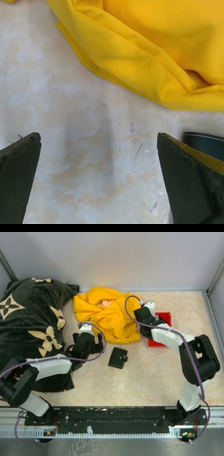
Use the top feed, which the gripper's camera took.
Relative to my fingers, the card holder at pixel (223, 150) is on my right.
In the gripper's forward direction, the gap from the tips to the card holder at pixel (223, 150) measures 19 millimeters.
